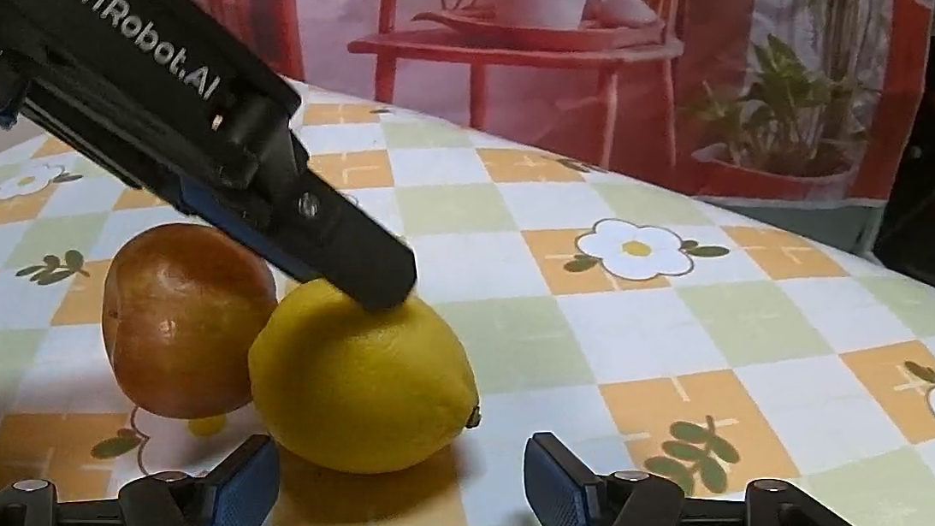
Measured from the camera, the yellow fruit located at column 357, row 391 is 0.16 metres away.
